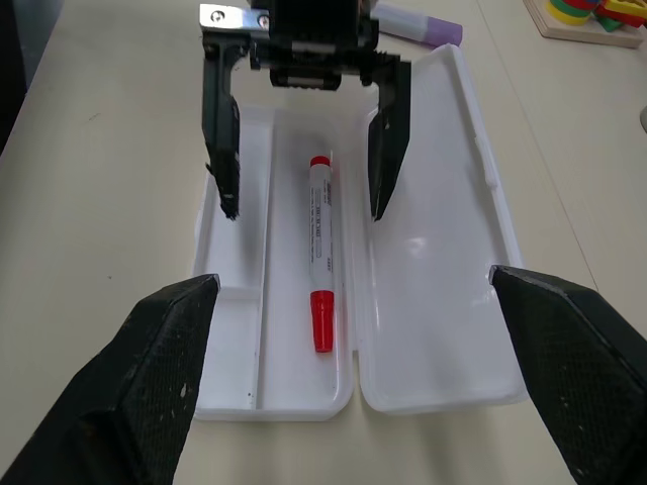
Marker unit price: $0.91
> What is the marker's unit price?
The marker's unit price is $0.91.
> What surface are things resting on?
A cream-coloured tabletop.
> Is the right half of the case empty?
Yes, it's empty.
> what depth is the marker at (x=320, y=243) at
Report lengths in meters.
0.243 metres
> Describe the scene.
An open white plastic case lies on a pale surface, with a red and white marker in its left half. Black gripper parts show at the top and at both lower sides. Behind the case are a purple and white pen-like object and part of a colourful wooden toy.
